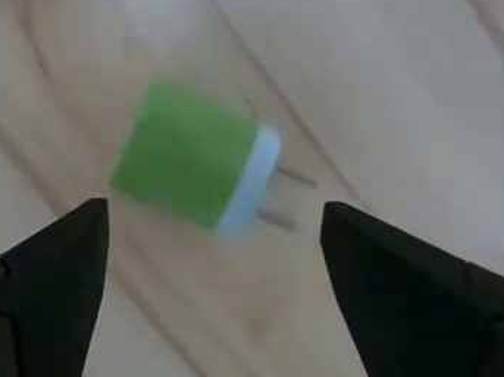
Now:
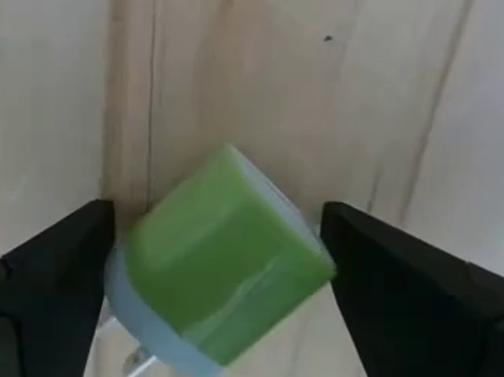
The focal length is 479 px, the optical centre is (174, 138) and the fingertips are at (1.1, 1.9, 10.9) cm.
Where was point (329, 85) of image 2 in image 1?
[152, 65]
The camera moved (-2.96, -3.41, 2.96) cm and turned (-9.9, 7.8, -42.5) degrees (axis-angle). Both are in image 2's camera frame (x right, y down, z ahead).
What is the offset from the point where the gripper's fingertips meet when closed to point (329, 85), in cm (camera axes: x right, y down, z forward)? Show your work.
Match in image 1: (152, 65)
Lens distortion: small
With the camera's turn undone = (152, 65) rotated by (9.9, -7.8, 42.5) degrees = (178, -35)
Parallax in x = 178 - 329 = -151 px
Pixels from centre = 178 - 174 = 4 px
Depth = (focal length * move right - pixels from centre * move ahead) / parallax = (479 * (-2.96) - 4 * 2.96) / (-151) = (-1417.84 - 11.84) / (-151) = -1429.68 / (-151) = 9.5 cm
Right of the camera = (x - centre x) * depth / focal length = (329 - 174) * 9.5 / 479 = 3.1 cm
Down from the camera = (y - centre y) * depth / focal length = (85 - 138) * 9.5 / 479 = -1.1 cm
From the fingertips = (right, down, depth) - fingertips = (3.1, -1.1, 9.5) - (1.1, 1.9, 10.9) = (2.0, -3.0, -1.4) cm
Between the fingers? no
